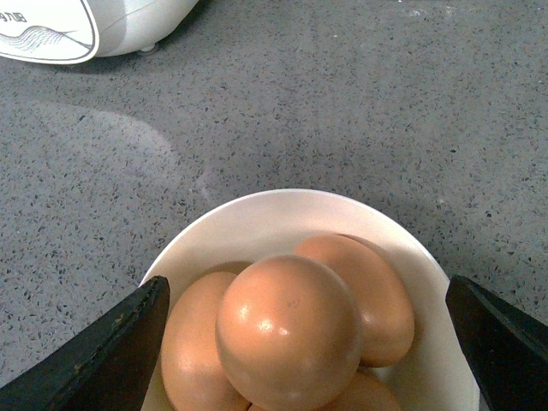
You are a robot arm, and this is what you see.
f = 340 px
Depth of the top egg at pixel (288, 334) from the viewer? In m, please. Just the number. 0.078
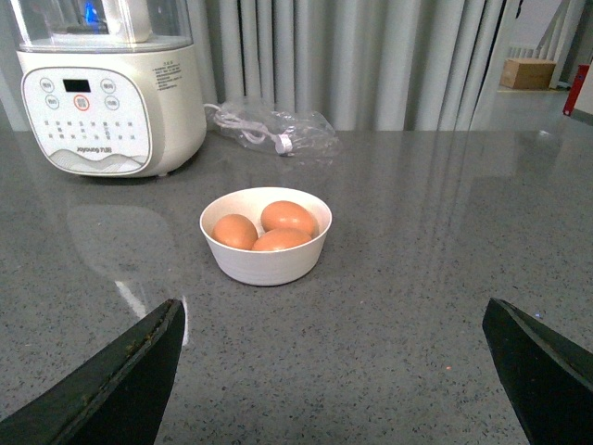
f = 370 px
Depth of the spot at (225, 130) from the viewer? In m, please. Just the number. 0.685
